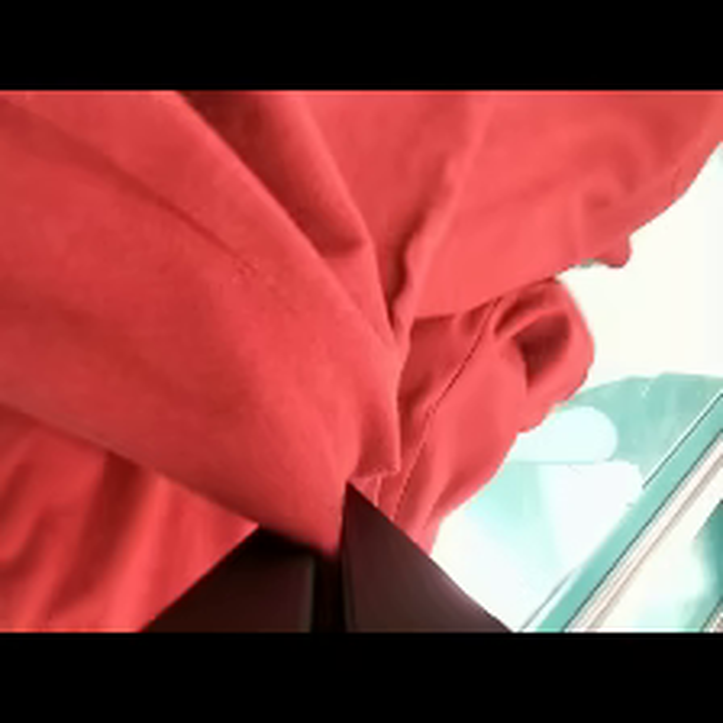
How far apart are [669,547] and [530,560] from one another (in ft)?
0.489

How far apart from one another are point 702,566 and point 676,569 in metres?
0.034

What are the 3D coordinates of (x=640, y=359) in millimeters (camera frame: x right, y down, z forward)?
(180, -8, 459)

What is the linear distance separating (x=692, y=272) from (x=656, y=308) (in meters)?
0.047

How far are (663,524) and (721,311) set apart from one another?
0.148 m

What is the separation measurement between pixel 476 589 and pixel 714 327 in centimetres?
26.5

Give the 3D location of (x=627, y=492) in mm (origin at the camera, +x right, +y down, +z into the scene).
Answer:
(174, 71, 464)

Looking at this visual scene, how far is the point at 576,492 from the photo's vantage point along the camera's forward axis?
0.430 metres

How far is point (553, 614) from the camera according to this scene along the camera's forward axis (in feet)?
1.397

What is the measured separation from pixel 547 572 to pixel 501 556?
0.041m

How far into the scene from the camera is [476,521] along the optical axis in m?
0.379

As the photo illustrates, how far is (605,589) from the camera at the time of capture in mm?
459

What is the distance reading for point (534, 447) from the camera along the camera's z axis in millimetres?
402

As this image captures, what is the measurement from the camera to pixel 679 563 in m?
0.514

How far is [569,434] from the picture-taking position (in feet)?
1.382

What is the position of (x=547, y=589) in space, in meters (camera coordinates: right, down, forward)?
(0.114, 0.117, 0.420)

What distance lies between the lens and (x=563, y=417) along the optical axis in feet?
1.363

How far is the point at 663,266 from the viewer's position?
1.528ft
